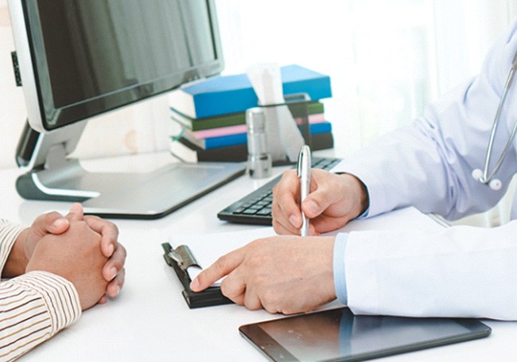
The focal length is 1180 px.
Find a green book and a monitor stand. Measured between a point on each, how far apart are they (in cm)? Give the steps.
Green book: at (234, 118), depth ≈ 202.4 cm
Monitor stand: at (111, 184), depth ≈ 187.3 cm
Offset in the image plane ≈ 22.3 cm
Depth offset = 202.4 − 187.3 = 15.1 cm
Straight-line distance = √(offset in the image plane² + depth offset²) = √(22.3² + 15.1²) = 26.9 cm
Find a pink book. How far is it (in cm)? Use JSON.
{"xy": [245, 129], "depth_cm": 203.0}
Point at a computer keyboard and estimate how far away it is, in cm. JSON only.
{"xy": [263, 200], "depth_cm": 168.6}
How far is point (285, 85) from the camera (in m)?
2.057
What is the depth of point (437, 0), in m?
2.459
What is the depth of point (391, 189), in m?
1.611
